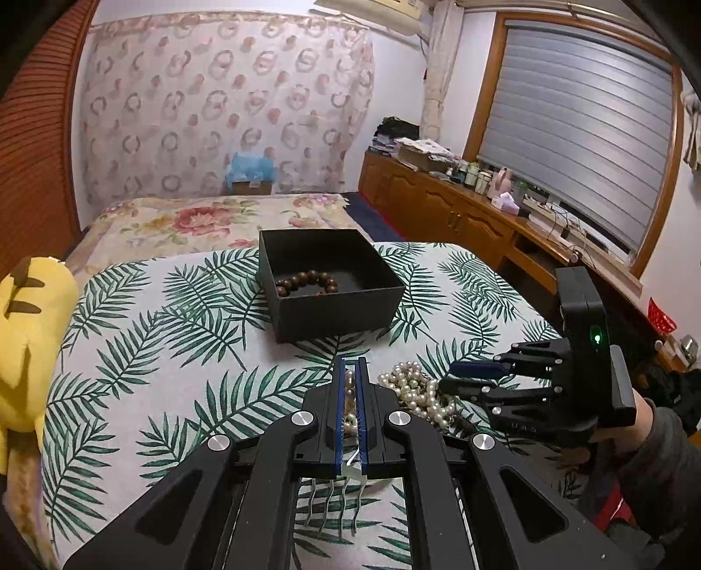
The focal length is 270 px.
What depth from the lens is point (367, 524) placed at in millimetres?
135

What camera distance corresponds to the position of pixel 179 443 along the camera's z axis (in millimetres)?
148

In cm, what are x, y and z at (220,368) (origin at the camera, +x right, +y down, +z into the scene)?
(-11.4, 6.1, 21.1)

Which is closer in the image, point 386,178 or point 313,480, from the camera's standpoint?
point 313,480

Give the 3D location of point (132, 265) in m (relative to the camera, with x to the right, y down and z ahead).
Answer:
(-0.301, -0.046, 0.280)

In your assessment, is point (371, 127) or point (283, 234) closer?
point (283, 234)

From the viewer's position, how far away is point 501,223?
1.221m

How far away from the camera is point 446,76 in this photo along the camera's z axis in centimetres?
154.5

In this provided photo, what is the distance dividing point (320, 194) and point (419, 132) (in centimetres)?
118.8

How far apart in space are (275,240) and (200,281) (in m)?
0.105

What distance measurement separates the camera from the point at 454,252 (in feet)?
1.672

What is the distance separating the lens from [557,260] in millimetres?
1073

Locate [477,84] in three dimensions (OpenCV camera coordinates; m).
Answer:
(0.985, -1.661, 1.422)

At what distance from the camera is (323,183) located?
2121 millimetres

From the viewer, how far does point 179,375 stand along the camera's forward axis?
0.192 meters

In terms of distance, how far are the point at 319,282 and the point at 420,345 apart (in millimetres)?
142

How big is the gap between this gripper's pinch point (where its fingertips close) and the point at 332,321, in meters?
0.125

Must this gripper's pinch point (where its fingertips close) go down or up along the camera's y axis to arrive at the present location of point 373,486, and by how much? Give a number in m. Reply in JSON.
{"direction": "down", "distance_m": 0.101}

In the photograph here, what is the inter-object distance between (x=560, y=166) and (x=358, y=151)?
5.389ft

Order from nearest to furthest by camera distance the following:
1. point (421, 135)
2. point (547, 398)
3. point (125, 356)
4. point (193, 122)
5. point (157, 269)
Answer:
1. point (547, 398)
2. point (125, 356)
3. point (157, 269)
4. point (193, 122)
5. point (421, 135)

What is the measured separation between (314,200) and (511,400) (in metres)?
1.405

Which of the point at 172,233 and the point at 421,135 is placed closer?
the point at 172,233

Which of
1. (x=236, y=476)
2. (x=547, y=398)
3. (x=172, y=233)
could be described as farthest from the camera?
(x=172, y=233)

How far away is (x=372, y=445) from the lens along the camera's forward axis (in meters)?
0.072

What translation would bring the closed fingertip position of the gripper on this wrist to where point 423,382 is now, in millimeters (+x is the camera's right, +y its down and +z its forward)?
(66, 41, 100)

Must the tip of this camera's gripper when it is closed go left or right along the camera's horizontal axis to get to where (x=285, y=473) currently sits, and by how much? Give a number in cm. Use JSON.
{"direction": "left", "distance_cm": 1.7}

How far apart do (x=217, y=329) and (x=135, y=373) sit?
96 mm
